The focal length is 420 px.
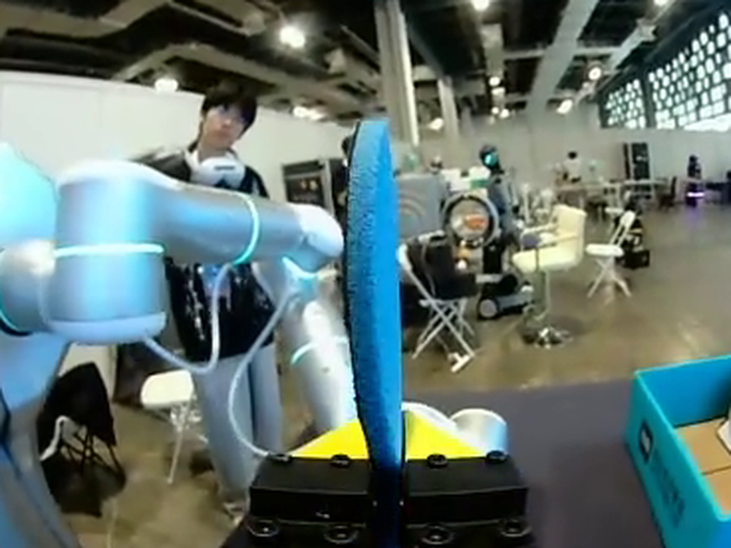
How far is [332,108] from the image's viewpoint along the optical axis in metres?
7.037

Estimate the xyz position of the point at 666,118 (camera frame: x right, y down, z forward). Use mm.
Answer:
(5383, -2788, 5719)

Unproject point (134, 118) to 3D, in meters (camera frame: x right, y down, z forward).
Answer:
(-1.988, -1.296, 2.993)

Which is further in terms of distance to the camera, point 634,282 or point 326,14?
point 326,14

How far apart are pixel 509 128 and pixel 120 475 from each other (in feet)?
22.594

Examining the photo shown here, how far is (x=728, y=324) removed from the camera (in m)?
2.254

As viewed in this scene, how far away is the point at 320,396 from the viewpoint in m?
0.594

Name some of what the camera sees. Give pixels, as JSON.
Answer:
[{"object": "insole", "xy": [374, 288]}]

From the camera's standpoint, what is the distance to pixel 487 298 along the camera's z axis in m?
3.490

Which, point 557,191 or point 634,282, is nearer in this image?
point 634,282

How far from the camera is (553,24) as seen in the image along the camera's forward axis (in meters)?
5.737

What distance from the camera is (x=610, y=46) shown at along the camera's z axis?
566.0 centimetres

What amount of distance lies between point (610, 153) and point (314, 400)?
23.643 ft

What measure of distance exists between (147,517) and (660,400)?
6.560 ft

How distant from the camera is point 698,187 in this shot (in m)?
5.478

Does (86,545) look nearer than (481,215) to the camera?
Yes

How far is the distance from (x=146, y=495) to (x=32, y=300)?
1.838 meters

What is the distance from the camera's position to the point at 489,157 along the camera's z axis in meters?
3.396
